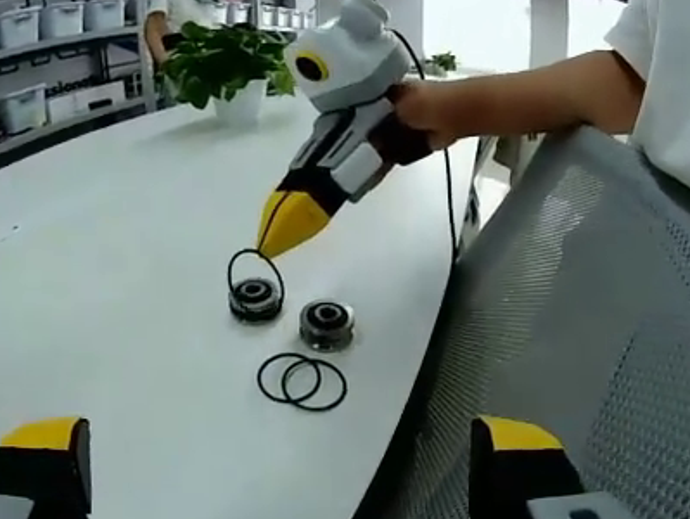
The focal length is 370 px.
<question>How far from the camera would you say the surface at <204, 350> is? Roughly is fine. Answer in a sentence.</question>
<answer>Relative to the camera, the surface at <204, 350> sits at a depth of 26 centimetres.</answer>
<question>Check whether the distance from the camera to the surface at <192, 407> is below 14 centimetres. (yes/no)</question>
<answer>no</answer>
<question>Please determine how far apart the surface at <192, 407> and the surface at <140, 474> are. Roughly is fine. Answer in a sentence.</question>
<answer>The 3D distance between the surface at <192, 407> and the surface at <140, 474> comes to 6 centimetres.</answer>
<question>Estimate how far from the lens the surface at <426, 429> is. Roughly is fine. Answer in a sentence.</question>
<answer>Seen from the camera, the surface at <426, 429> lies at a depth of 22 centimetres.</answer>
